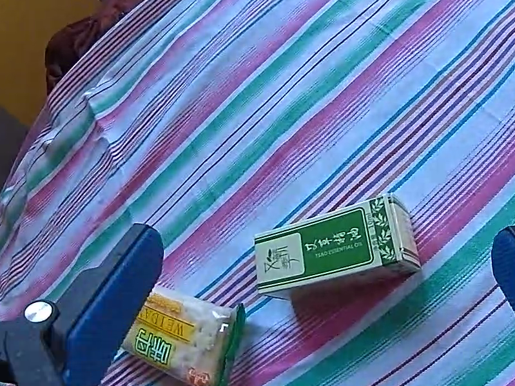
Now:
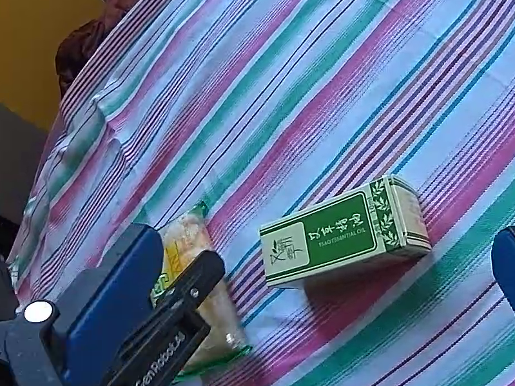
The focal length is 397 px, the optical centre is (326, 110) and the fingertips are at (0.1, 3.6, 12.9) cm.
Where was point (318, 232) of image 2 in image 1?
[315, 244]
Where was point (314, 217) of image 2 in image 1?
[311, 229]
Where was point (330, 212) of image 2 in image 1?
[328, 225]
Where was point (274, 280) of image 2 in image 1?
[266, 288]
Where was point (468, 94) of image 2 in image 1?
[464, 126]
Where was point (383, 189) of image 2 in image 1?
[382, 206]
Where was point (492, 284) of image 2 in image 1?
[479, 302]
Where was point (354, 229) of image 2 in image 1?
[352, 242]
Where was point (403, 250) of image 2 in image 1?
[397, 266]
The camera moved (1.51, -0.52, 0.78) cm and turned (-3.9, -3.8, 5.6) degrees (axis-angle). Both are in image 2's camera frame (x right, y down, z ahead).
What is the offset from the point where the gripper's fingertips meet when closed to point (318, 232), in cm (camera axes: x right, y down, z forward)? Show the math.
Same point in image 1: (315, 244)
Lens distortion: small
Corrected for the turn = (315, 244) rotated by (3.9, 3.8, -5.6) degrees = (353, 214)
Parallax in x = 353 - 318 = 35 px
Pixels from centre = 353 - 326 = 27 px
Depth = (focal length * move right - pixels from centre * move ahead) / parallax = (397 * 1.51 - 27 * 0.78) / 35 = (599.47 - 21.06) / 35 = 578.41 / 35 = 16.5 cm
Right of the camera ≈ -0.3 cm
Down from the camera ≈ 5.3 cm
Offset = (right, down, depth) - fingertips = (-0.3, 5.3, 16.5) - (0.1, 3.6, 12.9) = (-0.4, 1.7, 3.6) cm
Is that point where the fingertips would close? no
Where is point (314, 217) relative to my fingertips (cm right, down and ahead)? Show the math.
Same point in image 1: (311, 229)
Lens distortion: small
Corrected for the turn = (311, 229) rotated by (3.9, 3.8, -5.6) degrees = (348, 200)
Parallax in x = 348 - 314 = 34 px
Pixels from centre = 348 - 326 = 22 px
Depth = (focal length * move right - pixels from centre * move ahead) / parallax = (397 * 1.51 - 22 * 0.78) / 34 = (599.47 - 17.16) / 34 = 582.31 / 34 = 17.1 cm
Right of the camera = (x - centre x) * depth / focal length = (314 - 326) * 17.1 / 397 = -0.5 cm
Down from the camera = (y - centre y) * depth / focal length = (217 - 110) * 17.1 / 397 = 4.6 cm
Offset = (right, down, depth) - fingertips = (-0.5, 4.6, 17.1) - (0.1, 3.6, 12.9) = (-0.6, 1.0, 4.2) cm
Is that point where the fingertips would close? no
